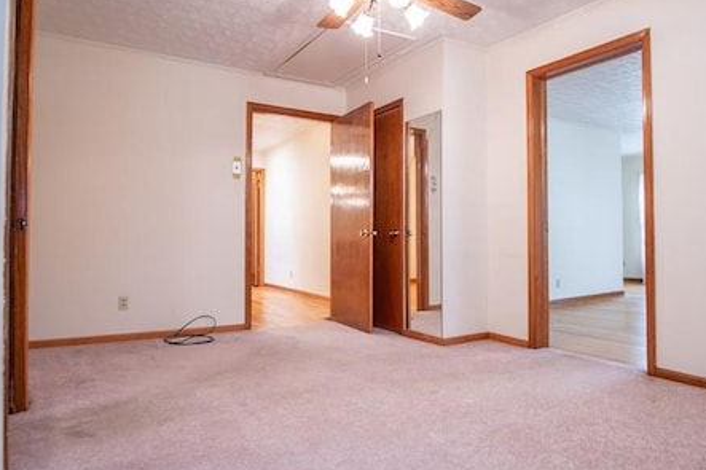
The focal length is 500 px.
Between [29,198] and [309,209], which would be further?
[309,209]

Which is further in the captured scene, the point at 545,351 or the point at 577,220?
the point at 577,220

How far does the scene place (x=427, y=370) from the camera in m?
3.10

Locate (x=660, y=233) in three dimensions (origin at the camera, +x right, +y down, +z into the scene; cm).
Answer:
(182, -1, 278)

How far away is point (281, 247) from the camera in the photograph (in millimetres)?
8233

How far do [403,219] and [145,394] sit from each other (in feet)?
7.60

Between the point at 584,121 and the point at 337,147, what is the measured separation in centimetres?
337

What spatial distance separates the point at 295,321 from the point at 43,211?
2.31 metres

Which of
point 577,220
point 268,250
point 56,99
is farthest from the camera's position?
point 268,250

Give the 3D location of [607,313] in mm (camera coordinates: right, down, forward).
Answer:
(2822, 865, 5269)

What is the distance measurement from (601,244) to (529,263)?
3475 mm

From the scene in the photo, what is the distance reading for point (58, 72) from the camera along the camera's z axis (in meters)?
4.22

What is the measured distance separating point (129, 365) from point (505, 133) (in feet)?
10.4

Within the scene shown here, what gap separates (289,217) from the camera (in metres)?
7.88

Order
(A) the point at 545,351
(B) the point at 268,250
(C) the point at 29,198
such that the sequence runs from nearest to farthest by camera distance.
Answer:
1. (C) the point at 29,198
2. (A) the point at 545,351
3. (B) the point at 268,250

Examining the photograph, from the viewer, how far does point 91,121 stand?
14.2ft

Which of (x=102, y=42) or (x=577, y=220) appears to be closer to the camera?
(x=102, y=42)

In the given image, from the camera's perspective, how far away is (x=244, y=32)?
12.7ft

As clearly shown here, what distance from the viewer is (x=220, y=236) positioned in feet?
15.5

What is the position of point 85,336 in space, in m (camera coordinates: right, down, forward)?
(-2.08, 0.80, 4.25)

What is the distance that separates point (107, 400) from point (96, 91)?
2701mm

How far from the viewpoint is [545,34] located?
353cm

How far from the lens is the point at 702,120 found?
2.57 metres
